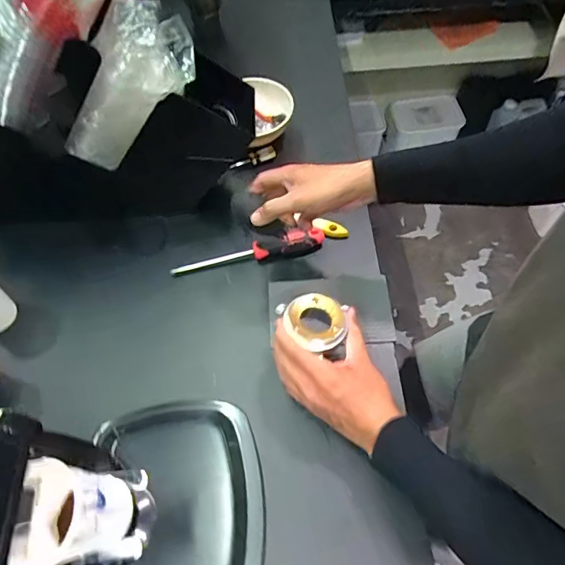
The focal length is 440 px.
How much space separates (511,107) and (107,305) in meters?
1.77

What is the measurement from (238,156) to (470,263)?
1.30m

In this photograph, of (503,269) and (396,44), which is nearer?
(396,44)

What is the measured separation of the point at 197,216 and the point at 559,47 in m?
1.04

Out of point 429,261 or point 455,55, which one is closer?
point 455,55

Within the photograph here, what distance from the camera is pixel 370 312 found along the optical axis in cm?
62.7

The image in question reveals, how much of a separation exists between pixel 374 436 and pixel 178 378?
325 millimetres

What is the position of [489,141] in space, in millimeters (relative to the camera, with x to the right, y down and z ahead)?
(219, -149, 462)

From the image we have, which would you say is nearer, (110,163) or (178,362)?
(110,163)

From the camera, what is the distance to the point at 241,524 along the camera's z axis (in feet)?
1.62

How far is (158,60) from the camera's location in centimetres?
48.5

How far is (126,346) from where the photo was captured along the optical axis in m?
0.64

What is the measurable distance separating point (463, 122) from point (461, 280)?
2.252ft

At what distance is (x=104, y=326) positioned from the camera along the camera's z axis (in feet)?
2.05

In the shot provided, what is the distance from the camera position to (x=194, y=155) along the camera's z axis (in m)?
0.61

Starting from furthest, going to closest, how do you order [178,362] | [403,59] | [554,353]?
[403,59] > [178,362] > [554,353]

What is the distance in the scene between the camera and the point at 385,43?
1.25 meters

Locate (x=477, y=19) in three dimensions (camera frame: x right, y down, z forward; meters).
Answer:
(0.529, -0.714, 1.184)

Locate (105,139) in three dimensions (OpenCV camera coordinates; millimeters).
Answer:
(-221, -177, 543)

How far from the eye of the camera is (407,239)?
5.833ft

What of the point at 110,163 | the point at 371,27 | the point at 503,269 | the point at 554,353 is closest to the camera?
the point at 554,353

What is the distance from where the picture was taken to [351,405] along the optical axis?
0.45 m

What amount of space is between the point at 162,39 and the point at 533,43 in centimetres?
121.9
